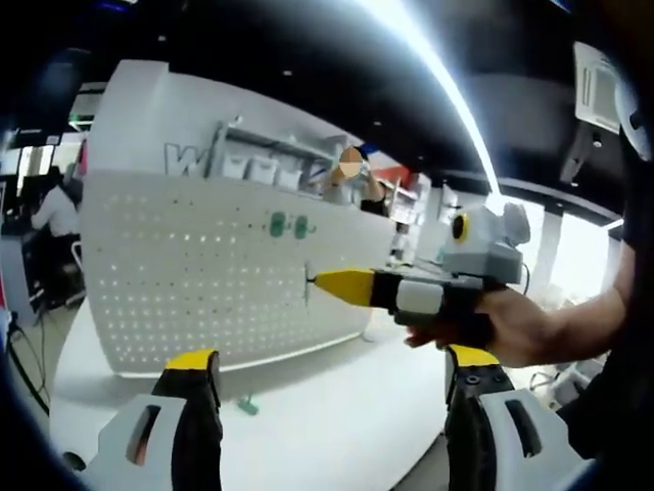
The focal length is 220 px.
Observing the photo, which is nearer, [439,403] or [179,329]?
[179,329]

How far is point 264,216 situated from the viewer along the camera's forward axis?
13.92 inches

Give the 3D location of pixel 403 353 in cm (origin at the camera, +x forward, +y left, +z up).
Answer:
(58.4, -22.1, -31.4)

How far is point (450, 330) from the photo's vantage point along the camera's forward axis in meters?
0.17

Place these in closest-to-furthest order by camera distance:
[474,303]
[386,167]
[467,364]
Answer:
[467,364]
[474,303]
[386,167]

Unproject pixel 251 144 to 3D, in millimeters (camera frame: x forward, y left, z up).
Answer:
(2410, 999, 1340)

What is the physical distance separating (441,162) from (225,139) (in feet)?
13.72

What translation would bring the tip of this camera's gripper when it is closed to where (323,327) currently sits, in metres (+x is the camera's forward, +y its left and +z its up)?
(0.413, 0.016, -0.149)

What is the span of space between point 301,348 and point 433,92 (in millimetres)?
2980

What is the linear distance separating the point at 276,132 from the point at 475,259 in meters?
3.11

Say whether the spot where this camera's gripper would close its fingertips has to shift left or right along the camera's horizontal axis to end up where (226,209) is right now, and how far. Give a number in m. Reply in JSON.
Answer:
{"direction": "left", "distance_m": 0.159}

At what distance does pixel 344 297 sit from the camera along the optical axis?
0.16 m

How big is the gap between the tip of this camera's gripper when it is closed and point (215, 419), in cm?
8.2

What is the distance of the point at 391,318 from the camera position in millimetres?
823

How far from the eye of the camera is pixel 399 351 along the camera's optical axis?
59.5 cm

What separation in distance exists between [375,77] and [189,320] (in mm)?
2820

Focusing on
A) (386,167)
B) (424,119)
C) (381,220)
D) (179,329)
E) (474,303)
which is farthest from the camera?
(386,167)

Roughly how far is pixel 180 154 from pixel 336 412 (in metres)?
2.84

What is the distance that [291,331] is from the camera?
1.536 ft

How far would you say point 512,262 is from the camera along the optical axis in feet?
0.45

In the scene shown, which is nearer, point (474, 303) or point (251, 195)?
point (474, 303)

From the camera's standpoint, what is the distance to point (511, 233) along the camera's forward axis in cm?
13.6

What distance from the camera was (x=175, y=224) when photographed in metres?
0.26

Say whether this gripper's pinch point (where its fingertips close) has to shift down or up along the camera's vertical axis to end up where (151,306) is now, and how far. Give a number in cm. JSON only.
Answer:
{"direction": "down", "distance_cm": 4.0}

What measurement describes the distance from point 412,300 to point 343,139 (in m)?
3.14

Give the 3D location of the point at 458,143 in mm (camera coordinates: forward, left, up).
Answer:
(3066, -2292, 1907)

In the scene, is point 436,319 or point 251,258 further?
point 251,258
